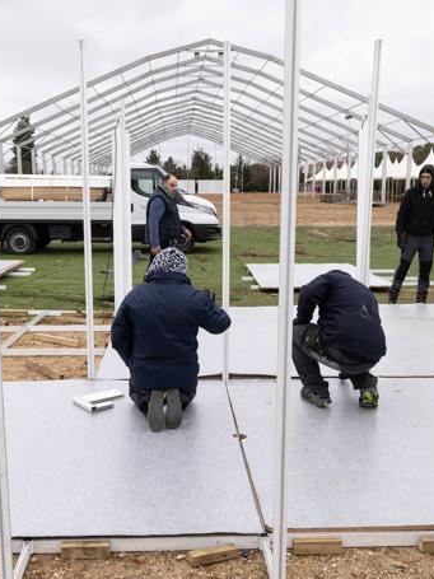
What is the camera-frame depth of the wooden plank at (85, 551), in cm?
266.6
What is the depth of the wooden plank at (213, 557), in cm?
264.9
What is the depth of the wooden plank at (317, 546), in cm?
269.3
